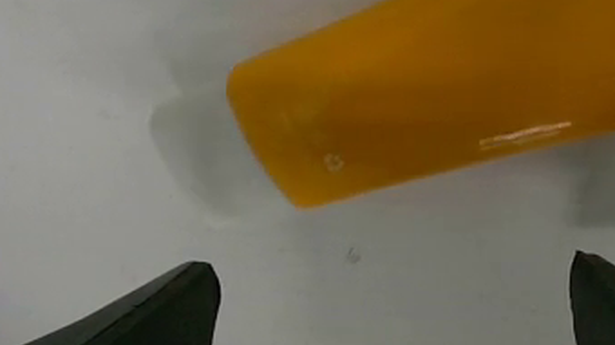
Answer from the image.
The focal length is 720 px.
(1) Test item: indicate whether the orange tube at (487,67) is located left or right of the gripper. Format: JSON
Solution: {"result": "right"}
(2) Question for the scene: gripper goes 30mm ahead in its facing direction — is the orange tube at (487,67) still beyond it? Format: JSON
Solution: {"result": false}
